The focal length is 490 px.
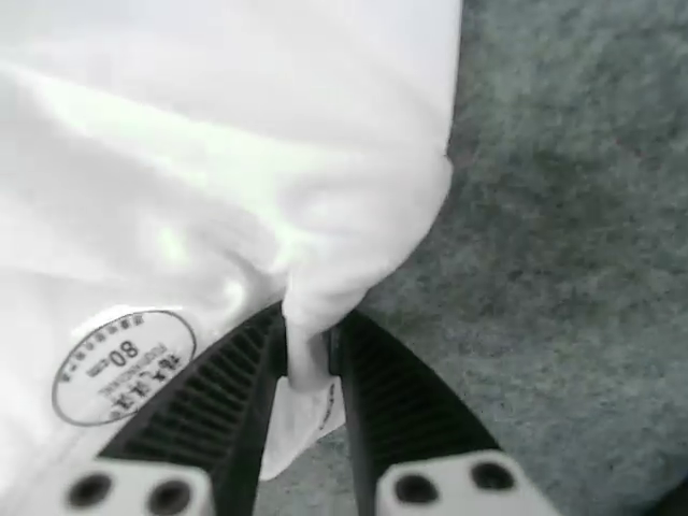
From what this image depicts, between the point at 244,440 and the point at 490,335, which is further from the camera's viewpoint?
the point at 490,335

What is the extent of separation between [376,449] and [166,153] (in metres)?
0.072

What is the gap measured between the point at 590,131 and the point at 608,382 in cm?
7.1

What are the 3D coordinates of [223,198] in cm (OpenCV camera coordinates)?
(-2.5, -1.2, 10.8)

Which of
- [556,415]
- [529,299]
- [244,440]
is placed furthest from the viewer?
[556,415]

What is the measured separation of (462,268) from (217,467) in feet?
0.210

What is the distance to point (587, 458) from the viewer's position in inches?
5.72

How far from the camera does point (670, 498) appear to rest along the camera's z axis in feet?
0.503

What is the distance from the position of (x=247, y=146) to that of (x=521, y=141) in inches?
2.12

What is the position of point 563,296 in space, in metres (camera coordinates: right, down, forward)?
(0.052, 0.010, 0.112)

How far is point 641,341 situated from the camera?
0.388 ft

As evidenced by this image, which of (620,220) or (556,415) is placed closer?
(620,220)

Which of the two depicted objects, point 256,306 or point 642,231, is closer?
point 642,231

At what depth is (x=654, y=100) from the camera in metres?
0.087

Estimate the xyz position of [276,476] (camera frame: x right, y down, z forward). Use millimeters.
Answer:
(-20, 72, 158)

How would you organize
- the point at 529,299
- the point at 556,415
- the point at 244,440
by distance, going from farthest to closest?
1. the point at 556,415
2. the point at 529,299
3. the point at 244,440

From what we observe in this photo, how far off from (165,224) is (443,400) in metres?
0.072

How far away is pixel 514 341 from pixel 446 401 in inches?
1.41

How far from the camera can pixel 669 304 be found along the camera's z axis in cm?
11.2

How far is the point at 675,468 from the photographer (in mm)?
146

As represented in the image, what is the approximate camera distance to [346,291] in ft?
0.378

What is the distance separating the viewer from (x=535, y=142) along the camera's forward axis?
9.2cm

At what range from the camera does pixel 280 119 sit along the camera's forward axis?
97 millimetres
